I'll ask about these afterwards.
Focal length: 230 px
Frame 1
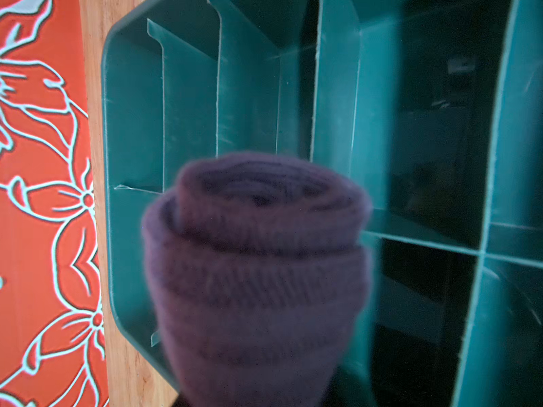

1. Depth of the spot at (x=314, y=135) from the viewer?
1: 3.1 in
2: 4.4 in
2: 4.4 in
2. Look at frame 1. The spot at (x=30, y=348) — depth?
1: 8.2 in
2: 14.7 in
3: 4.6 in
2: 14.7 in
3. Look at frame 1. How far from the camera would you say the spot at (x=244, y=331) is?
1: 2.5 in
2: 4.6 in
1: 2.5 in
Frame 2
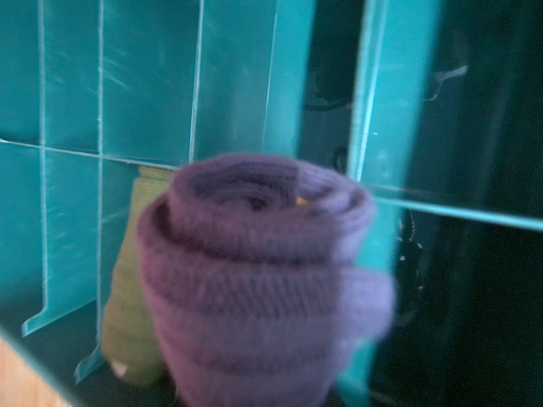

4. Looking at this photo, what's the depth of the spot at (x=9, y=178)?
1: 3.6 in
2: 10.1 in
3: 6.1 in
3: 6.1 in
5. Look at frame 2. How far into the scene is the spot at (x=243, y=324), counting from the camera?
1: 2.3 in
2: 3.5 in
1: 2.3 in
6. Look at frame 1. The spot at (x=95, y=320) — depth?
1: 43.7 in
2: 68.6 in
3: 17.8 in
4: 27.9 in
3: 17.8 in
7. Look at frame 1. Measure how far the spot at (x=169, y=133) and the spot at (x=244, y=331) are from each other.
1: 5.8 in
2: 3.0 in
1: 5.8 in
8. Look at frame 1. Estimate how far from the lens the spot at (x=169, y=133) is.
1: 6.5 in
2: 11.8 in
1: 6.5 in
